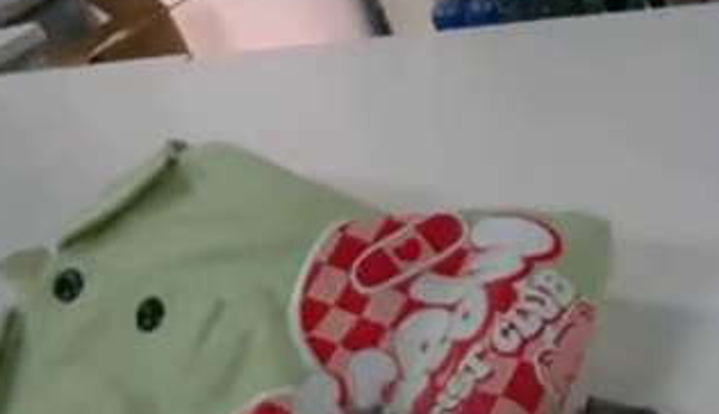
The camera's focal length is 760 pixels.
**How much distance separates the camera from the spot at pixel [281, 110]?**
528 mm.

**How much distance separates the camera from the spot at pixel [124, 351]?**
309 mm.

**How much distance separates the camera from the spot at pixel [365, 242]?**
259 mm.

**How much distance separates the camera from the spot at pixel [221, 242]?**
337 mm.

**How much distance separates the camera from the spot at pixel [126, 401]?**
283 mm.

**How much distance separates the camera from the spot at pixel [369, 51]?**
559 mm.

